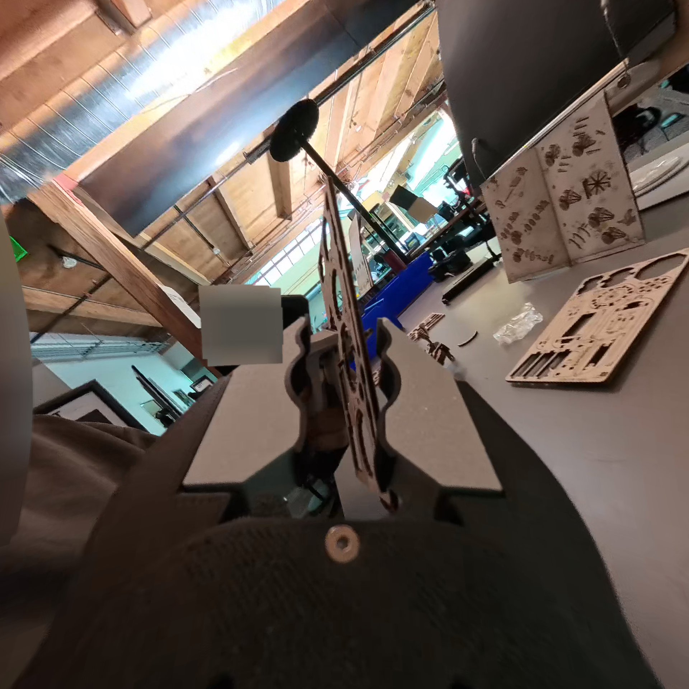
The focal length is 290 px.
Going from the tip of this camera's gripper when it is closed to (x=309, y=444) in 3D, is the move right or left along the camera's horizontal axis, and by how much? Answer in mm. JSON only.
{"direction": "left", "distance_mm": 32}

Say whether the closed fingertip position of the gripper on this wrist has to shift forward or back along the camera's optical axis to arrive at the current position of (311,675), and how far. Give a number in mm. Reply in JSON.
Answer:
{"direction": "back", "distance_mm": 115}

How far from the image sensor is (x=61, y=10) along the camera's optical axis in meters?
1.813

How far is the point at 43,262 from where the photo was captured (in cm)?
309.8

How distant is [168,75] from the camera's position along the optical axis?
1.779m

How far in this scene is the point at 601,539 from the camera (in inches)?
5.60

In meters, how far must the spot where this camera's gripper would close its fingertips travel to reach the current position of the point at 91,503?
0.322

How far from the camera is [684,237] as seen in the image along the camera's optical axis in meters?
0.267

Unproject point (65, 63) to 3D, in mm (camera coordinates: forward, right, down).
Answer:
(1932, -1865, -1879)

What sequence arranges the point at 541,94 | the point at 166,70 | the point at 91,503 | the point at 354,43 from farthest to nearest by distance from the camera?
the point at 354,43, the point at 166,70, the point at 541,94, the point at 91,503

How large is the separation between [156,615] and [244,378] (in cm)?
5.8

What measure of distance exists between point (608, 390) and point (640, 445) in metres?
0.051

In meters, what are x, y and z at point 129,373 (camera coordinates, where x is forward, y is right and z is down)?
(4.830, -3.594, 0.489)

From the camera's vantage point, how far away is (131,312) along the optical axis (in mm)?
4950

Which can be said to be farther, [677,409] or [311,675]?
[677,409]

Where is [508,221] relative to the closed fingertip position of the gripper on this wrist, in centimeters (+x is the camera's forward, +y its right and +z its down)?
(28.4, 24.8, -17.1)

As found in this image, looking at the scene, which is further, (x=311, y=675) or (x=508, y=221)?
(x=508, y=221)

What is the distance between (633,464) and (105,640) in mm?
224

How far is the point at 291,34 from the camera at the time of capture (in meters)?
2.358

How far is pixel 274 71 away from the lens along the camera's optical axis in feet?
7.768

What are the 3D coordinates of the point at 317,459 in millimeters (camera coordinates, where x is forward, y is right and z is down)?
(275, -25, 110)

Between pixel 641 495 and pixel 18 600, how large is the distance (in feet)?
1.239

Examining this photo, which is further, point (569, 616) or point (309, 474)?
point (309, 474)

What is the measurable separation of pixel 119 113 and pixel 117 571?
8.405 ft

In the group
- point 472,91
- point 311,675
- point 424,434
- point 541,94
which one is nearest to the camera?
point 311,675

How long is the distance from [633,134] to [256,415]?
2778mm

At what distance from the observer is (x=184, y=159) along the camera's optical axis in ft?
7.503
